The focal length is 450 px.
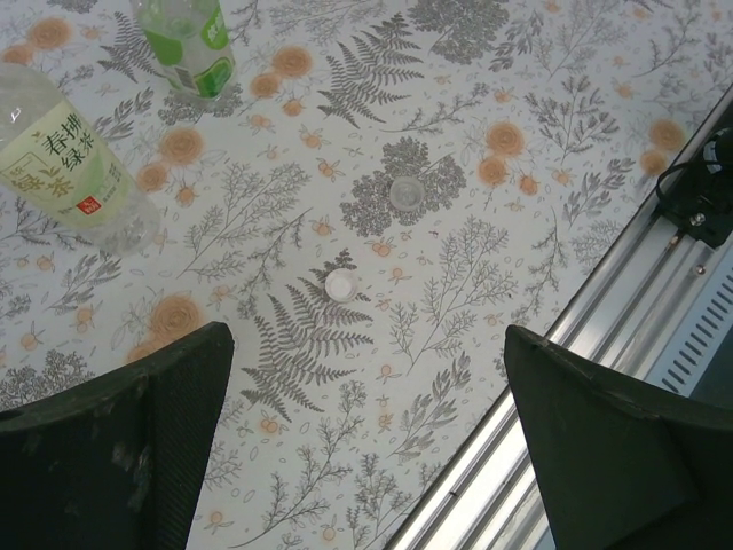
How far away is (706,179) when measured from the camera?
1.480 ft

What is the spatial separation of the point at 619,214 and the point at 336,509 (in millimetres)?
385

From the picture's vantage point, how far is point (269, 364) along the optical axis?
0.385 metres

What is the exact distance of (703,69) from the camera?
0.508 m

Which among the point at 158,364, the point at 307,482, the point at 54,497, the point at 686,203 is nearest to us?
the point at 54,497

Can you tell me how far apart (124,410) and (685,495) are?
0.095m

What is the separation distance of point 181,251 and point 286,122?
16.6cm

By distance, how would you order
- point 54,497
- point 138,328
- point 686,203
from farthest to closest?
point 686,203, point 138,328, point 54,497

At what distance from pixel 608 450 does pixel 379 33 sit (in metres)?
0.504

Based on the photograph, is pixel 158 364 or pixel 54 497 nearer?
pixel 54 497

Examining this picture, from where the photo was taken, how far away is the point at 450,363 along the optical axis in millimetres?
396

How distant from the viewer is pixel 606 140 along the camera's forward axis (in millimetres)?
472

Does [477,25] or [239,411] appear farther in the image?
[477,25]

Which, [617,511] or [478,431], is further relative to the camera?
[478,431]

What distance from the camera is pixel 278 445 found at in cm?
36.8

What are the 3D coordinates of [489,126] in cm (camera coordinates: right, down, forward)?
(13.3, -15.6, 46.6)

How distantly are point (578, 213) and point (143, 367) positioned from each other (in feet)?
1.452

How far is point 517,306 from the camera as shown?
41.5 centimetres

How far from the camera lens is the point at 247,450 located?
0.365 metres

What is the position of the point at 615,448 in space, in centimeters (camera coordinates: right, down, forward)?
(4.8, 3.3, 8.5)

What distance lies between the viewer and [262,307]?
0.398 meters

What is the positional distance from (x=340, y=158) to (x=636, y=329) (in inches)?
12.79

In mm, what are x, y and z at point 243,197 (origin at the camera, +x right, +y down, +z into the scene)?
(-113, -74, 426)
